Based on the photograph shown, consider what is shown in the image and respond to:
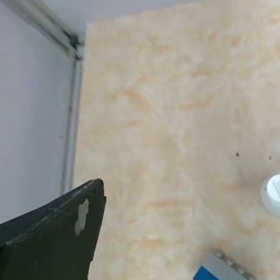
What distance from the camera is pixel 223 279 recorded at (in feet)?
1.186

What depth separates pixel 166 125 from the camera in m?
0.487

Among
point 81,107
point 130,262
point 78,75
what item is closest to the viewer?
point 130,262

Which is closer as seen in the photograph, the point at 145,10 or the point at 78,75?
the point at 145,10

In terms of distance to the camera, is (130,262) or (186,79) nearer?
(130,262)

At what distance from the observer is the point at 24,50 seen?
1.837ft

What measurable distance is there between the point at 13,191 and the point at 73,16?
12.25 inches

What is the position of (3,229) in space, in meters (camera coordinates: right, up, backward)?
(-0.036, -0.024, -0.096)

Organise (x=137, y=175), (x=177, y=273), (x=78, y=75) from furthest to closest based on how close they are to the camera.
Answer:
(x=78, y=75)
(x=137, y=175)
(x=177, y=273)

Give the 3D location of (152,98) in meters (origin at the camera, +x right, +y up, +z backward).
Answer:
(0.021, 0.063, -0.511)

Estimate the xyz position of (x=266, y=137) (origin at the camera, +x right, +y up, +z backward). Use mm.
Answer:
(168, 3, -419)

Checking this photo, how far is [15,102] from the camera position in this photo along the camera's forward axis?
53.1 cm

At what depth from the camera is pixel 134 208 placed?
1.541ft

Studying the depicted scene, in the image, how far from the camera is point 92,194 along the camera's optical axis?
136 mm

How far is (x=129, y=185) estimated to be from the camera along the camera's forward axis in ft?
1.588

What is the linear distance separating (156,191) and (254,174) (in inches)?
5.44

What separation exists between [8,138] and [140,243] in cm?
24.4

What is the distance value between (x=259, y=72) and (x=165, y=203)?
22.7 cm

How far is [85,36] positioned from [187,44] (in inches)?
8.00

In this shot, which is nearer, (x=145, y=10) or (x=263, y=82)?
(x=263, y=82)

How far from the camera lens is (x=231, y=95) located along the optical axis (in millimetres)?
458

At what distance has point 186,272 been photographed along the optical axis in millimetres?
412

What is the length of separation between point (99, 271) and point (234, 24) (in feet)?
1.349
